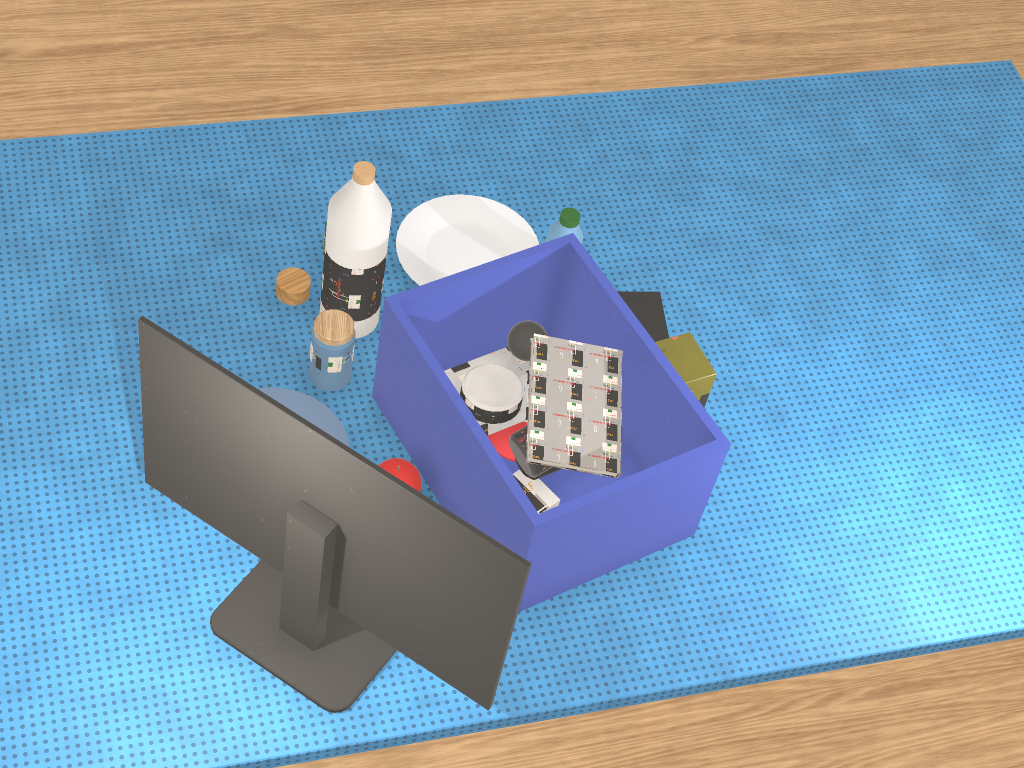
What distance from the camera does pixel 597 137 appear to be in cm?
294.8

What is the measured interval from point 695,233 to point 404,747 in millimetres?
1103

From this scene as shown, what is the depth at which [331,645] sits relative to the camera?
2.295m

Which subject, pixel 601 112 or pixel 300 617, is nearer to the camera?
pixel 300 617

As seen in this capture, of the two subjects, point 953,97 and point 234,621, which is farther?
point 953,97

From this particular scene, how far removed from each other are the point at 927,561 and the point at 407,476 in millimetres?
747

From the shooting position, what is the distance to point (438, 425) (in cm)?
236.9

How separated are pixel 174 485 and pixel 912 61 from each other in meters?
2.936

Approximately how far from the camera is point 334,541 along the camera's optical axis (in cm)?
211.5

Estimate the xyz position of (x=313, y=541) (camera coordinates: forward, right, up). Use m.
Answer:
(2.096, -0.234, -0.185)

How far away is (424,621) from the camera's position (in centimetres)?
212.5

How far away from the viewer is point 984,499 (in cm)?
259.9

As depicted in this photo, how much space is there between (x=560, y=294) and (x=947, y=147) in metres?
0.872

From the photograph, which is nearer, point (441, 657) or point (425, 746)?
point (441, 657)

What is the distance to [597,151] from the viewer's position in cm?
292.8

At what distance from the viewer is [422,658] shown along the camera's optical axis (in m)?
2.189

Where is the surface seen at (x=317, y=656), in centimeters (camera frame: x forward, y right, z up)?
(228.3, -24.9, -34.9)
